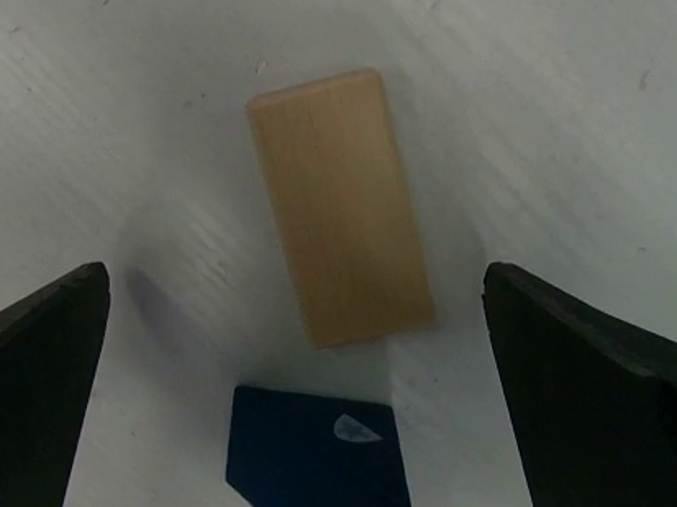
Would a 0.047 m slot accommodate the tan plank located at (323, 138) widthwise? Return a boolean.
true
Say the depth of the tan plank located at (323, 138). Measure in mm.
138 mm
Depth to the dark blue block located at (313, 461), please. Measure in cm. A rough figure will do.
14 cm
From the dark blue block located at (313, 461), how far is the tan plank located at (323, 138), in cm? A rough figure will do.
7 cm
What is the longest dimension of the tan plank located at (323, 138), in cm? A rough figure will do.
6 cm
